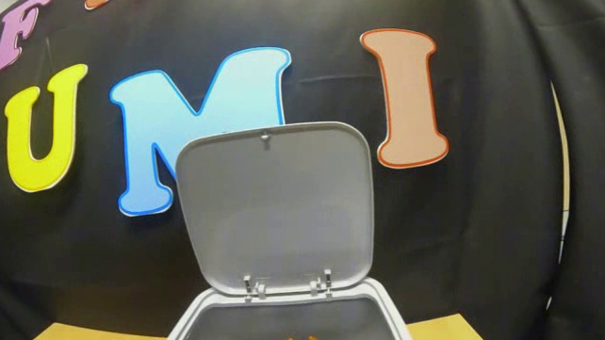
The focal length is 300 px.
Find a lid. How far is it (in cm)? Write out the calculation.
Location: (273, 182)
Edge pixels: (184, 221), (372, 200)
Apparent size = sqrt((372 - 184)^2 + (221 - 200)^2) = 189 px
True size: about 18.8 cm
Distance from the camera = focal length * true size / apparent size = 300 * 18.8 / 189 = 29.8 cm
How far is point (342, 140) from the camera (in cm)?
26.3
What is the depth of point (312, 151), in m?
0.267
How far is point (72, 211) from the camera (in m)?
0.509
